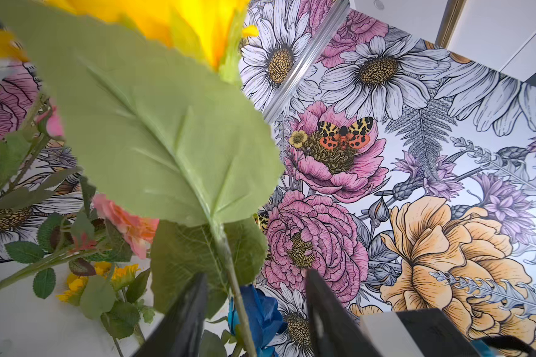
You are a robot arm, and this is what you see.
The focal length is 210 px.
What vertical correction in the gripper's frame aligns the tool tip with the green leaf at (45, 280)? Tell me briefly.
Move 10.9 centimetres down.
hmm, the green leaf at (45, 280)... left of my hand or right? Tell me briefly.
Left, that's it.
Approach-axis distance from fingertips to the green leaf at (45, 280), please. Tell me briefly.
Roughly 7.9 centimetres.
